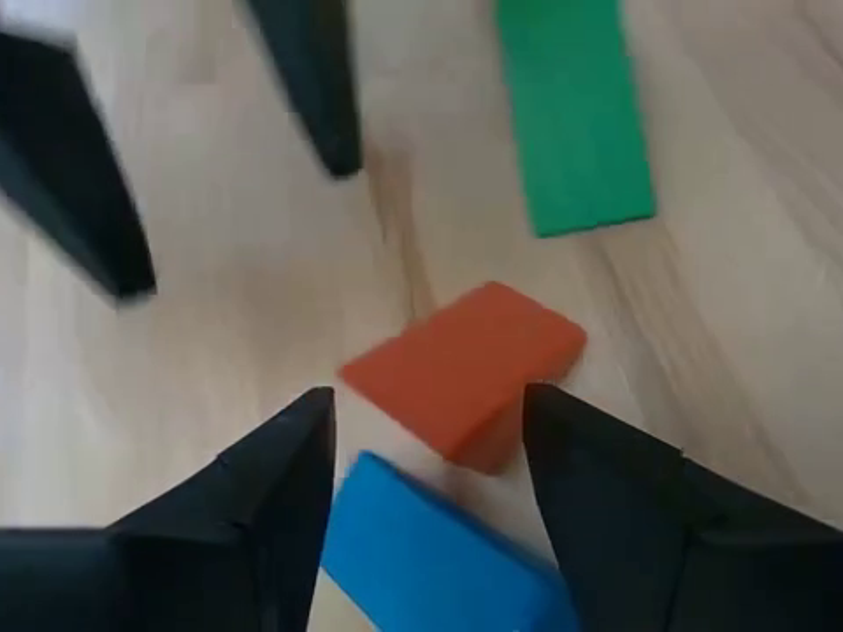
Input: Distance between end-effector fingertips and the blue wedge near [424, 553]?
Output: My estimate: 1.1 inches.
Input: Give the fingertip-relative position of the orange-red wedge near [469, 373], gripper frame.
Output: 0.4 inches to the right, 0.1 inches up and 0.7 inches forward, relative to the hand.
